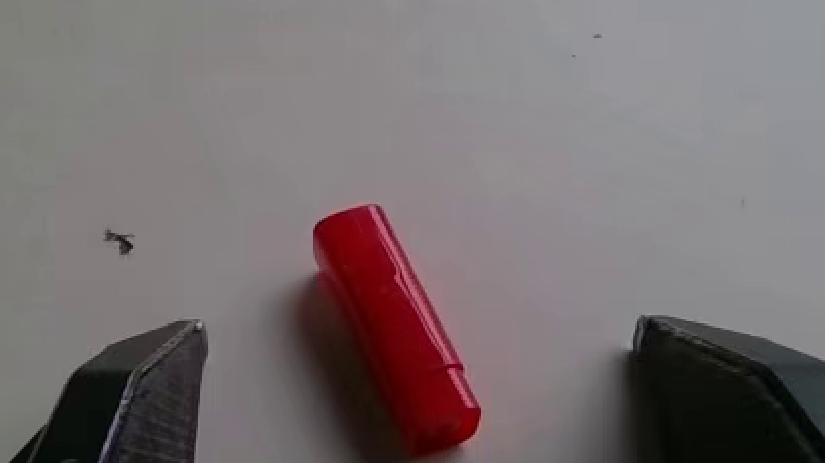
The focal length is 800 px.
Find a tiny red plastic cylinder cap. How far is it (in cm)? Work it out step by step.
Position in the image: (395, 328)
Endpoints: (338, 213), (454, 445)
Size in pixels = sqrt((454 - 338)^2 + (445 - 213)^2) = 259 px
Real size ≈ 3.3 cm
Distance = focal length * real size / size in pixels = 800 * 3.3 / 259 = 10.2 cm
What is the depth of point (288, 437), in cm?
10.1
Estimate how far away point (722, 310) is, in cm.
10.5
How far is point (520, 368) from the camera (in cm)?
10.3
